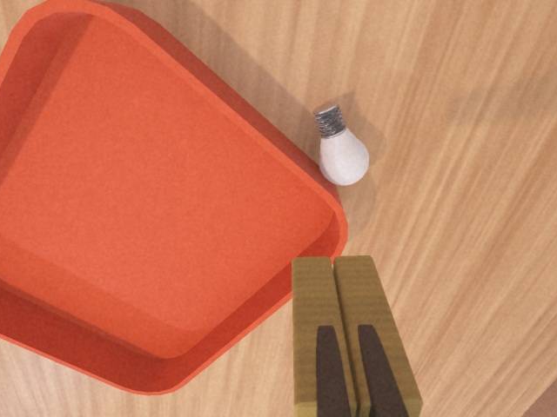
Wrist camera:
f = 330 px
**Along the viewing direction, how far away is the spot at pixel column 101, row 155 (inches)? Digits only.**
7.3

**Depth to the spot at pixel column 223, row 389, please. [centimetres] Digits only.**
29.5

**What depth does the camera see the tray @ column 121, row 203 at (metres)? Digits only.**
0.200

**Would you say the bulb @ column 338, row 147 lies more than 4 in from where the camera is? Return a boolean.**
true

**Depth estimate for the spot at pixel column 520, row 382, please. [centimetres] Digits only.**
28.6

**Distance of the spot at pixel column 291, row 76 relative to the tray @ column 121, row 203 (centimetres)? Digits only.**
12.5

